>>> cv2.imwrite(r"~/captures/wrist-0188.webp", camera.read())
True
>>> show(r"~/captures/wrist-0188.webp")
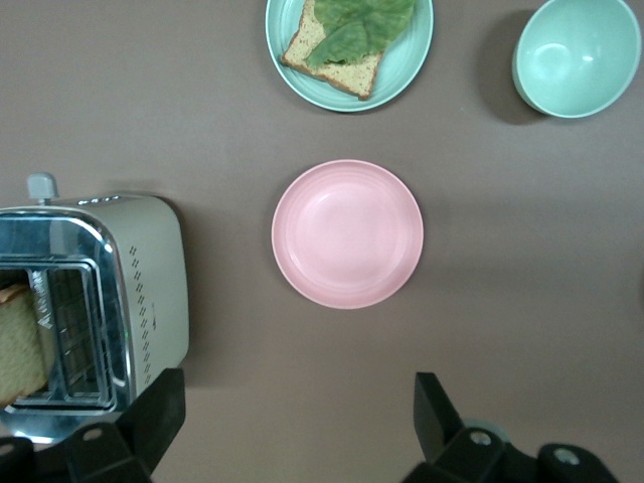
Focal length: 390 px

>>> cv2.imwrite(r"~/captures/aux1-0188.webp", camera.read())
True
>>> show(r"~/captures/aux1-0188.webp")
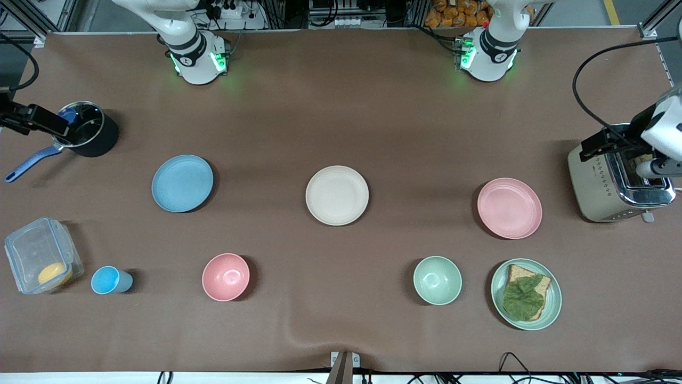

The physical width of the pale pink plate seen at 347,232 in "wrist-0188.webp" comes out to 20 centimeters.
